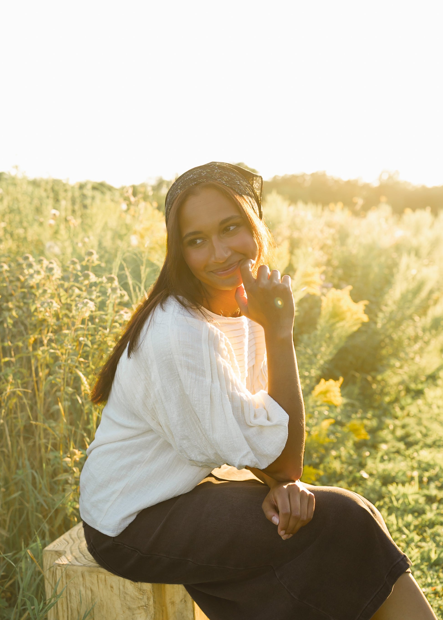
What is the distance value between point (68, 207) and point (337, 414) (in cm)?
345

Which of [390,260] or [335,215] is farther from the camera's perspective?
[335,215]

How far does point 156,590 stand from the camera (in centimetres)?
178

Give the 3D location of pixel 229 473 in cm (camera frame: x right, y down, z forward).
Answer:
(3, 65, 202)

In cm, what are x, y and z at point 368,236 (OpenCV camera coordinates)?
(198, -99, 680)

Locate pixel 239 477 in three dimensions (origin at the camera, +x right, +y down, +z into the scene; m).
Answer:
(0.07, 0.66, 1.97)

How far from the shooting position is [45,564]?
192 cm

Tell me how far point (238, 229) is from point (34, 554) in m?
1.71

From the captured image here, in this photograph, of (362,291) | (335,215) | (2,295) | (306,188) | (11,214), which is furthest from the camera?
(306,188)

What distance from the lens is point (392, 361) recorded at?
5.14m

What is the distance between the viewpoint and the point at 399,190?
66.8 ft

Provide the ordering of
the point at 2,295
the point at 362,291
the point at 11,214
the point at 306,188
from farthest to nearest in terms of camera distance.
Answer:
1. the point at 306,188
2. the point at 362,291
3. the point at 11,214
4. the point at 2,295

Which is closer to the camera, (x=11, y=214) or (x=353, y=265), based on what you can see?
(x=11, y=214)

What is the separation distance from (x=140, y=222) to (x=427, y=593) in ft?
11.4

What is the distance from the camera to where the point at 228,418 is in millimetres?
1554

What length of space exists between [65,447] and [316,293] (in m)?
1.84

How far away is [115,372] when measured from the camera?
1816 millimetres

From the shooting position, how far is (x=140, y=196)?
4676 millimetres

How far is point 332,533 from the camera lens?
160 centimetres

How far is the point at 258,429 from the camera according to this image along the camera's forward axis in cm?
160

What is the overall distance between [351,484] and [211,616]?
2.05 meters

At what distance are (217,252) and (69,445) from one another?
4.52 feet

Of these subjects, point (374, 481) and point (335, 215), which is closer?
point (374, 481)
